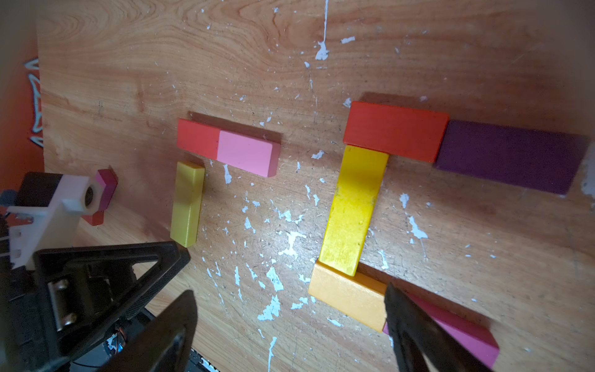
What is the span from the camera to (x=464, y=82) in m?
0.132

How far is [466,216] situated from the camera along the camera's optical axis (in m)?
0.138

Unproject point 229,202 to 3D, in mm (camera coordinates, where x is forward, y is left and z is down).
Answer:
(226, 66, 21)

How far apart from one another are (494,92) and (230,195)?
222 mm

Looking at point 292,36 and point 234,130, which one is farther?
point 234,130

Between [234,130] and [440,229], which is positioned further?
[234,130]

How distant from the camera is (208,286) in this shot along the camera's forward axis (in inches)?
9.93

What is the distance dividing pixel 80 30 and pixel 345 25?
1.370 feet

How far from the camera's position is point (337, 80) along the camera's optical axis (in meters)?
0.165

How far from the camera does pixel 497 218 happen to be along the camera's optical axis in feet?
0.430

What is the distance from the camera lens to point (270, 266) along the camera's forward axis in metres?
0.210

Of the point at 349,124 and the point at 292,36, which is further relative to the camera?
the point at 292,36

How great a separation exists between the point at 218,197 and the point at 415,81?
20.5 centimetres

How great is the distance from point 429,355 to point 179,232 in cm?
24.9

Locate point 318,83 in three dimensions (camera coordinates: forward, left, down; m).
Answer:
(0.171, -0.023, -0.075)

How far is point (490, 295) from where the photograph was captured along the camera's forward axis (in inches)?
5.38

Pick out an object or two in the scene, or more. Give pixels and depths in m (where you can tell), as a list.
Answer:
- orange block (348,295): 0.162 m
- yellow bar (355,209): 0.154 m
- red block (395,130): 0.138 m
- magenta block (451,328)
- purple block (512,156): 0.114 m

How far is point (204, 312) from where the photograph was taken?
26.0 centimetres
